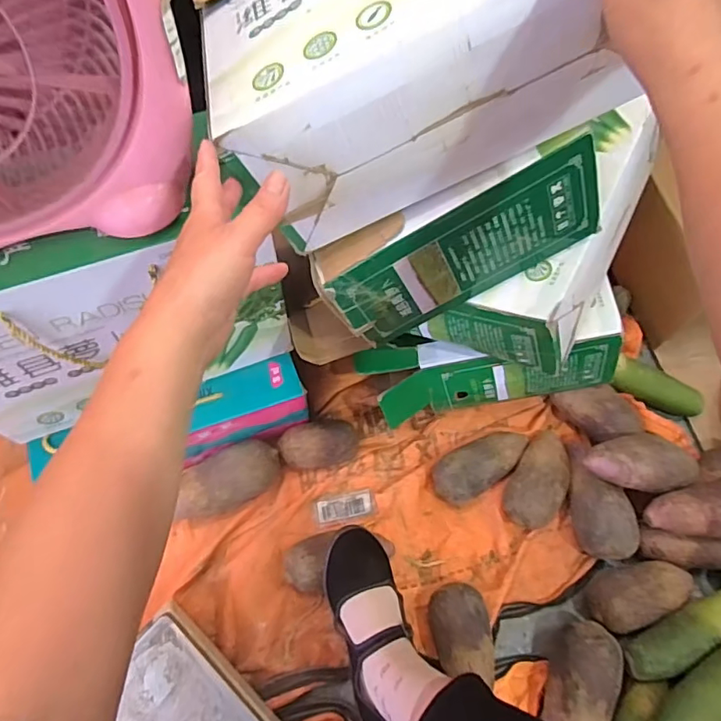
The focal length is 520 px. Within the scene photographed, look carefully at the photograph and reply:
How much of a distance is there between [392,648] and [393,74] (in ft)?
1.887

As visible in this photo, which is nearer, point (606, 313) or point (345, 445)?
point (606, 313)

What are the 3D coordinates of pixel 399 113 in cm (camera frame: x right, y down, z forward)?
(2.9, -18.3, 38.5)

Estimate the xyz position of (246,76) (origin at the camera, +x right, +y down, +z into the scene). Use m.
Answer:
(-0.088, -0.218, 0.398)

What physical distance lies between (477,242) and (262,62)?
0.240 meters

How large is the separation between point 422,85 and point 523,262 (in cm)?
25.2

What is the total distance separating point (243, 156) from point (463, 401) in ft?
1.579

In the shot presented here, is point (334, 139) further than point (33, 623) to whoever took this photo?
Yes

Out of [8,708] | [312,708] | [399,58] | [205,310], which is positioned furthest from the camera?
[312,708]

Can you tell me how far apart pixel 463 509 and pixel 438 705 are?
12.74 inches

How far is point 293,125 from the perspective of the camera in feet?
1.249

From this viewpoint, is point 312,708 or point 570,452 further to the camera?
point 570,452

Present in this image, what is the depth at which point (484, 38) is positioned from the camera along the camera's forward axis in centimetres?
35.1

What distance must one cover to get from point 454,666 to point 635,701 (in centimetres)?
23.6

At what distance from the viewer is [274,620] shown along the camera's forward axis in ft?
2.176

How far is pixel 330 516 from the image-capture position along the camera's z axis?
745 millimetres

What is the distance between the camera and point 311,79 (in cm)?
36.8

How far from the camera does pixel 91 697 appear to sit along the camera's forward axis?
0.668ft

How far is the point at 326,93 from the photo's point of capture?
1.205 ft

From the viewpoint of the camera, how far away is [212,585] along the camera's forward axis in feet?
2.306

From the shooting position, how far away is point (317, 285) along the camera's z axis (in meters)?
0.496

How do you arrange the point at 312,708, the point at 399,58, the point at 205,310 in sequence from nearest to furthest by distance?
the point at 205,310 → the point at 399,58 → the point at 312,708

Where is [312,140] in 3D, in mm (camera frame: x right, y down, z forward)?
(-36, -166, 391)
